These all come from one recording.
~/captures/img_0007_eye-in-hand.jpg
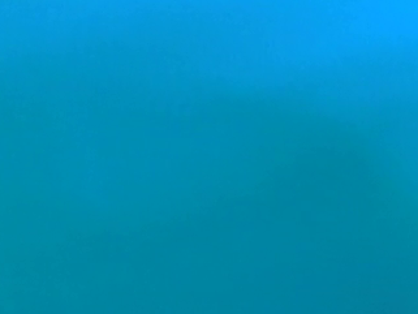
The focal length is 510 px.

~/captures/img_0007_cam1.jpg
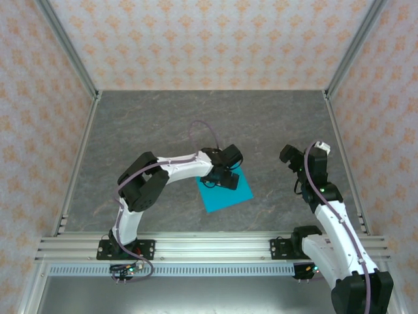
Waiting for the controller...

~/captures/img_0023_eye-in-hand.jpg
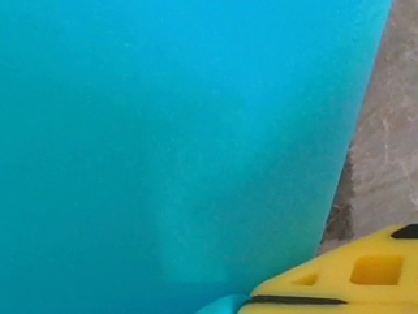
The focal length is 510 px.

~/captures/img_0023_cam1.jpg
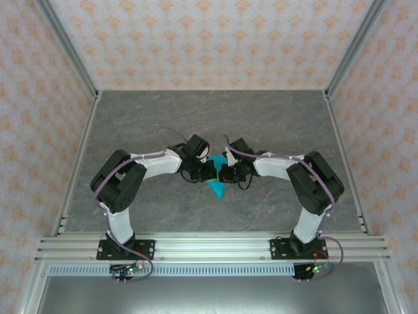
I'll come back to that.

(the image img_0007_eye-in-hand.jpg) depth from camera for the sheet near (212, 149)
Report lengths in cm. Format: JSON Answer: {"result_cm": 8.2}
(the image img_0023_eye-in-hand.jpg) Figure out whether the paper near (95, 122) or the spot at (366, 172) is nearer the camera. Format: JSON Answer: {"result": "paper near (95, 122)"}
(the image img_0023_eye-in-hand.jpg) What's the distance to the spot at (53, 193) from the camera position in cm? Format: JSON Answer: {"result_cm": 7.9}
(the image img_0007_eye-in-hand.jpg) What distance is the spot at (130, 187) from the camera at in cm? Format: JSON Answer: {"result_cm": 8.2}
